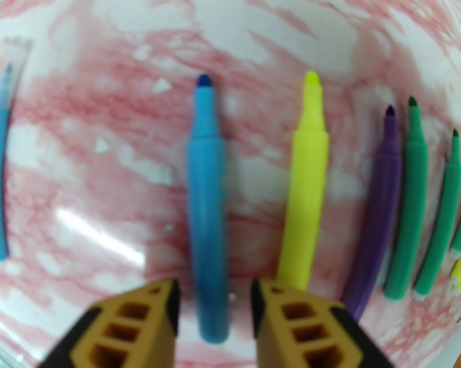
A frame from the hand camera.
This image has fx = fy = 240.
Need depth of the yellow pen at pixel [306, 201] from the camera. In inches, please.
about 3.4 inches

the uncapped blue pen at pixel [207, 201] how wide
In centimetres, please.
about 1.3 centimetres

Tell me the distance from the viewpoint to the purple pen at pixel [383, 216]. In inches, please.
about 3.6 inches

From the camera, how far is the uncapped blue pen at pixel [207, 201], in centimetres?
about 8.5 centimetres

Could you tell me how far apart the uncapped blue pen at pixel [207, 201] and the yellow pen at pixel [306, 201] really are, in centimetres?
about 3.8 centimetres

